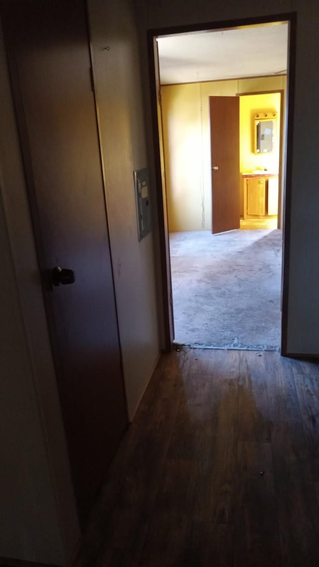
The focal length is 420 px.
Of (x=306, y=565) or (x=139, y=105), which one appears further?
(x=139, y=105)

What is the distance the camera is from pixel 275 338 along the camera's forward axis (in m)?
3.06

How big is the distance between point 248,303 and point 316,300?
1085mm

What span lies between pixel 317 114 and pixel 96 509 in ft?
7.52

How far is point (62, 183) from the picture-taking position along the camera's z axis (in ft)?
4.67

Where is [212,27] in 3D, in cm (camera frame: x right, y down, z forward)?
(30, -145, 236)

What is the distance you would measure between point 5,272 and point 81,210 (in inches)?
20.5

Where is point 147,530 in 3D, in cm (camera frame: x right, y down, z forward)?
(-5, 95, 159)

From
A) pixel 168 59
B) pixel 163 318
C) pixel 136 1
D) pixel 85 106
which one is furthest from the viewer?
pixel 168 59

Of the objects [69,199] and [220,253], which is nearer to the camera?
[69,199]

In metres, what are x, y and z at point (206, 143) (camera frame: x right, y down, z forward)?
(0.74, -2.18, 6.50)

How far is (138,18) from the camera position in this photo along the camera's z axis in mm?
2398

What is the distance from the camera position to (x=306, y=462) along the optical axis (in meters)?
1.88

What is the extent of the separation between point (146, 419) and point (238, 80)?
5.78 meters

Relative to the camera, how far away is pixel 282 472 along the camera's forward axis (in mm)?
1836

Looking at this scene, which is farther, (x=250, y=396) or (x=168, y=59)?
(x=168, y=59)

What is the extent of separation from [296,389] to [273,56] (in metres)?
4.06

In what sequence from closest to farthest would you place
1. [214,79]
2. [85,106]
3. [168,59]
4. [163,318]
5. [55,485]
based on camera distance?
[55,485] → [85,106] → [163,318] → [168,59] → [214,79]

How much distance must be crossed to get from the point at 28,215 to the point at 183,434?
1413mm

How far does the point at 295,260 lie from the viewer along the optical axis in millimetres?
2613

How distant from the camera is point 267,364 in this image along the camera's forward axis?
273 cm

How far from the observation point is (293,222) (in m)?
2.54

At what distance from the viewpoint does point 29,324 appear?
1214mm
